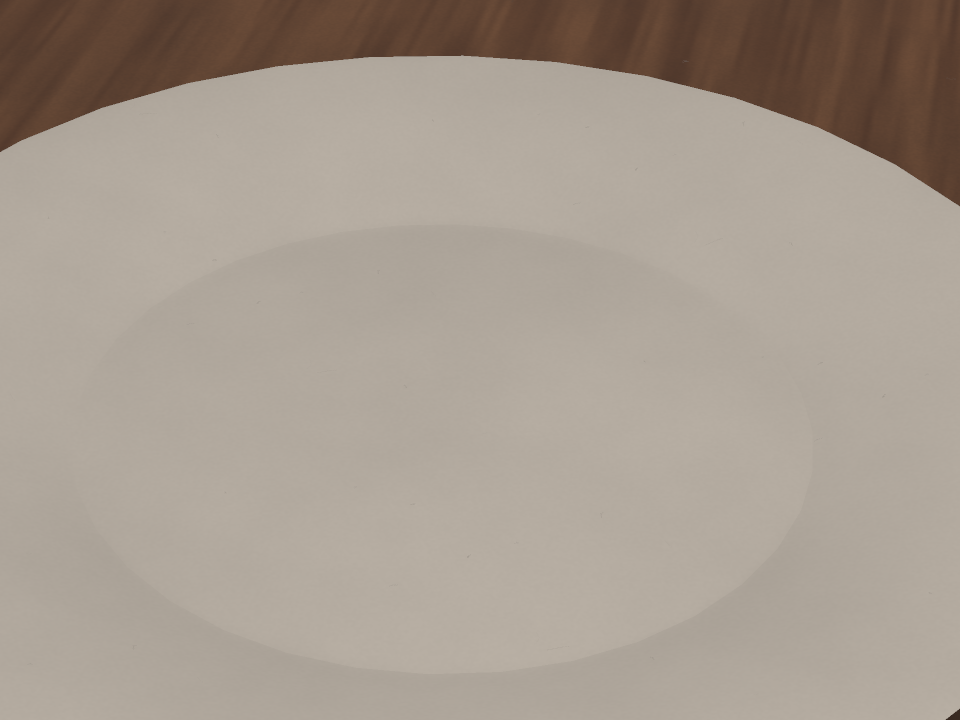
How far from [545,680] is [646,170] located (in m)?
0.149

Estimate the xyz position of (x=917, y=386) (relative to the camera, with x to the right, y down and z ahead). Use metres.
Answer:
(0.079, 0.005, 0.428)

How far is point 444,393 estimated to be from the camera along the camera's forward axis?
0.434 metres

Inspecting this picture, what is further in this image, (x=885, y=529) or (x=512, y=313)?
(x=512, y=313)

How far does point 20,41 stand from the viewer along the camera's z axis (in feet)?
1.808

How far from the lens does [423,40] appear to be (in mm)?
555

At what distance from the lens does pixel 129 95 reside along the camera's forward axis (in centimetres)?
53.1

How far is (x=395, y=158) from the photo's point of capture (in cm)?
49.1

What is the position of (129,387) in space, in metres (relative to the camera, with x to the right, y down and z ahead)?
(-0.064, 0.005, 0.434)

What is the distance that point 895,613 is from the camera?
1.230ft

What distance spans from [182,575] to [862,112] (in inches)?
8.42

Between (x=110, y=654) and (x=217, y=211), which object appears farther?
(x=217, y=211)

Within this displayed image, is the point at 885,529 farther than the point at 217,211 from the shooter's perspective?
No

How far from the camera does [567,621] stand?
1.260 feet

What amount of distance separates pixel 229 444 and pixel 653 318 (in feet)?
0.289

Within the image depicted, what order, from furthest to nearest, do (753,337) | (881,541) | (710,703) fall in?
(753,337) > (881,541) > (710,703)

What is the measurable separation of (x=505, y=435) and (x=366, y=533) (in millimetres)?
37

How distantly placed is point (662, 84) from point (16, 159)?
0.448 feet

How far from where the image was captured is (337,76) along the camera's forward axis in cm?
50.8

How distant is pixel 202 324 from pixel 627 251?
0.285ft

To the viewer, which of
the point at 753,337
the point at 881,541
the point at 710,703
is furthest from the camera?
the point at 753,337

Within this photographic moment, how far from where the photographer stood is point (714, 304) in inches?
18.10

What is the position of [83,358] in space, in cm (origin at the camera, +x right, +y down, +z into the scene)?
(-7.4, 0.0, 44.0)
